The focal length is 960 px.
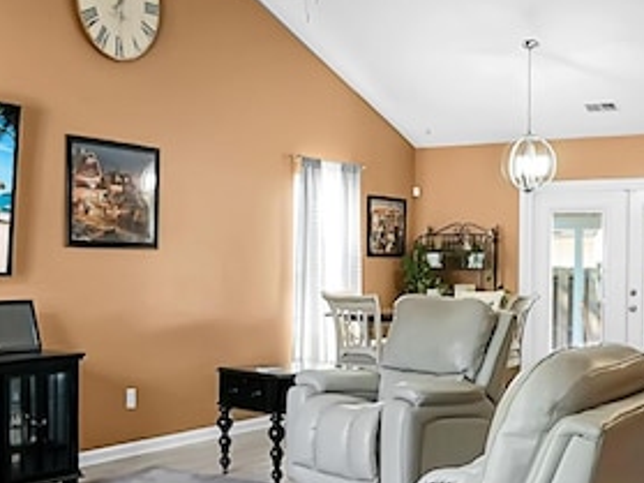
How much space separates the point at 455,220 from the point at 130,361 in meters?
4.28

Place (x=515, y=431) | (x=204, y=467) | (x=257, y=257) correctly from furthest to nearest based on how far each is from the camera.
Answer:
1. (x=257, y=257)
2. (x=204, y=467)
3. (x=515, y=431)

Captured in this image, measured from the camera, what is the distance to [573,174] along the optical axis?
893 centimetres

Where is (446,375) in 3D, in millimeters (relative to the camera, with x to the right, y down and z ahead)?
(650, 700, 4983)

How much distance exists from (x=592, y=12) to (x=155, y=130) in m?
3.08

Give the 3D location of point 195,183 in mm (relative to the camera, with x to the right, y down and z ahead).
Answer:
(-904, -408, 6863)

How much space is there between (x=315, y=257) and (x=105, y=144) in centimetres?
244

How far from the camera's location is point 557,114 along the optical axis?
850 centimetres

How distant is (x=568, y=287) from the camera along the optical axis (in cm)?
897

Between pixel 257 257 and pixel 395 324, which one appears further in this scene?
pixel 257 257

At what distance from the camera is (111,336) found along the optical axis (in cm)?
617

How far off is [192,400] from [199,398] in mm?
75

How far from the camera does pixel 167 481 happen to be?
549cm

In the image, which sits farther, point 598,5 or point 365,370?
point 598,5

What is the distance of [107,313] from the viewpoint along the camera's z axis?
20.1ft

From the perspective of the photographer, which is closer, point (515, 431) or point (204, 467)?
point (515, 431)

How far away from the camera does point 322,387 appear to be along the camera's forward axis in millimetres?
5142

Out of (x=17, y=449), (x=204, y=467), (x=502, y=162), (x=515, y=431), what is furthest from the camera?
(x=502, y=162)

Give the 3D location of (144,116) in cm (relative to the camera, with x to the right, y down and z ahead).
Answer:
(-119, -83, 645)

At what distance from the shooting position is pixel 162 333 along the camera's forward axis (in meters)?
6.56

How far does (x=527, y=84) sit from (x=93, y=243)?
12.9ft

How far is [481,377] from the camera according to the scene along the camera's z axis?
4958mm

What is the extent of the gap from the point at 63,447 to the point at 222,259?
2.21 metres
